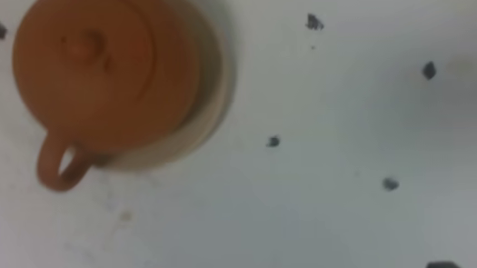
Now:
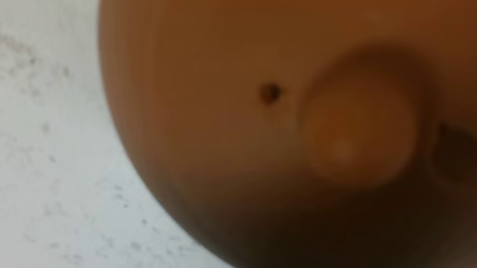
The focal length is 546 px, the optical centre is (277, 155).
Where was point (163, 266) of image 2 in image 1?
[34, 194]
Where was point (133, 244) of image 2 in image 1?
[18, 182]
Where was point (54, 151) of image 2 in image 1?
out of view
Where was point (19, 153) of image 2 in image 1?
out of view
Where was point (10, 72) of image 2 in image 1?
out of view
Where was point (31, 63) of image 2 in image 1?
out of view
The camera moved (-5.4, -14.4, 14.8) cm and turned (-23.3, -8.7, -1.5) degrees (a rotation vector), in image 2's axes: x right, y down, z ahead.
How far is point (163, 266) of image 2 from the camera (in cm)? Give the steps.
Same point in image 1: (34, 194)
Lens distortion: small
With the camera's turn undone = (34, 194) rotated by (23.3, 8.7, 1.5) degrees = (120, -37)
Parallax in y = -37 - 266 = -303 px
Pixels from centre = -37 - 155 = -192 px
Depth = (focal length * move down - pixels from centre * move ahead) / parallax = (546 * (-14.4) - (-192) * 14.8) / (-303) = (-7862.4 - (-2841.6)) / (-303) = -5020.8 / (-303) = 16.6 cm
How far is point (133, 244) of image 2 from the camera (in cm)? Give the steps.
Same point in image 1: (18, 182)
Lens distortion: small
With the camera's turn undone = (18, 182) rotated by (23.3, 8.7, 1.5) degrees = (103, -50)
Parallax in y = -50 - 244 = -294 px
Pixels from centre = -50 - 155 = -205 px
Depth = (focal length * move down - pixels from centre * move ahead) / parallax = (546 * (-14.4) - (-205) * 14.8) / (-294) = (-7862.4 - (-3034)) / (-294) = -4828.4 / (-294) = 16.4 cm
